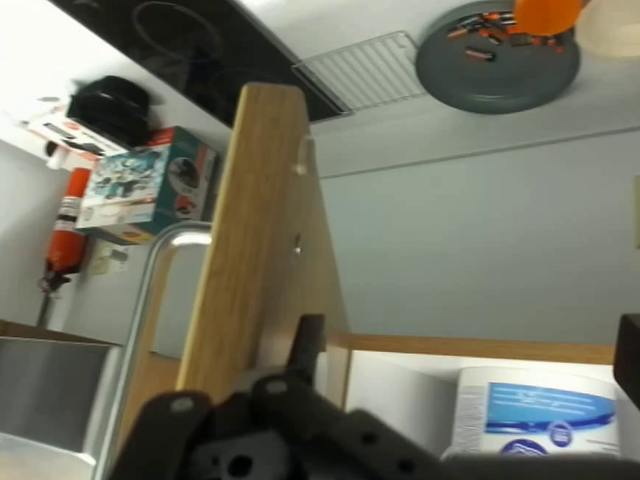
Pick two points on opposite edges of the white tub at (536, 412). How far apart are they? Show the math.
Physical size ≈ 13.4 cm
Opposite edges: (454, 410), (616, 411)
Size in the image = √((616 − 454)² + (411 − 410)²) = 162 px
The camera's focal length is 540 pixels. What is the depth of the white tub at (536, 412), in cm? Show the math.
Depth = focal length × physical size ÷ size in the image = 540 × 13.4 ÷ 162 = 44.7 cm
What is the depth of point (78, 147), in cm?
131.7
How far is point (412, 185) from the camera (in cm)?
105.3
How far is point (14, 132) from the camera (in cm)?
142.1
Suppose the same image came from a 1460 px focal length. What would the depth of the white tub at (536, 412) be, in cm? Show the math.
Depth = focal length × physical size ÷ size in the image = 1460 × 13.4 ÷ 162 = 120.8 cm
